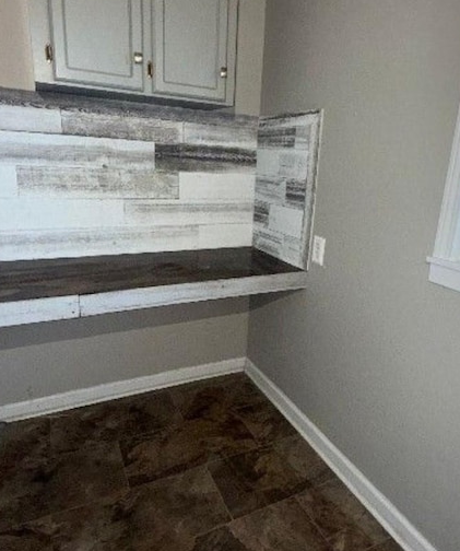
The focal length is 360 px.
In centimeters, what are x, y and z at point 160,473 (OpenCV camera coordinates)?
(-31, 88, 172)

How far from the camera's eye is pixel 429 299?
1205 mm

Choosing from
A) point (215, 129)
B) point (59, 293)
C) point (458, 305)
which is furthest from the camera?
point (215, 129)

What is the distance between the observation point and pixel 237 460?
5.91 feet

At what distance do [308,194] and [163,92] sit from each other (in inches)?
31.6

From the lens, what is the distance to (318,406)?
1.82 meters

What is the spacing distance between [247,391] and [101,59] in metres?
1.91

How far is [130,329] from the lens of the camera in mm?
2122

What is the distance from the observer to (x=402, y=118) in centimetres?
120

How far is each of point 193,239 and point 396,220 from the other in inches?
44.4

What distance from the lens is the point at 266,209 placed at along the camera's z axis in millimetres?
2032

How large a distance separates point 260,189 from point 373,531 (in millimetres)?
1644

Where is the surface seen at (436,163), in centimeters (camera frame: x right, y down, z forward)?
(67, -36, 112)

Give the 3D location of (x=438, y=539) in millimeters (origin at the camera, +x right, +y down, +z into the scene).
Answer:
(716, 894, 1292)

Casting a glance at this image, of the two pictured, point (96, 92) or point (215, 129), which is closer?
point (96, 92)

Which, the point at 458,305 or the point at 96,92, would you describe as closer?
the point at 458,305

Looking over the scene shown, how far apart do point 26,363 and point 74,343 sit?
24cm

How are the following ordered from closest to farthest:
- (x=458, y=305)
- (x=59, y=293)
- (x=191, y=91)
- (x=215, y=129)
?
(x=458, y=305) < (x=59, y=293) < (x=191, y=91) < (x=215, y=129)

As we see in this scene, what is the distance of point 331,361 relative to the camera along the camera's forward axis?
170cm

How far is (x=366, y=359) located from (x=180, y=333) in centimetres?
115

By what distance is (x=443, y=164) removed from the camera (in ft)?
3.61

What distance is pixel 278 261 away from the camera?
1922 millimetres

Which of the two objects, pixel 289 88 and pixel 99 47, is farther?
pixel 289 88
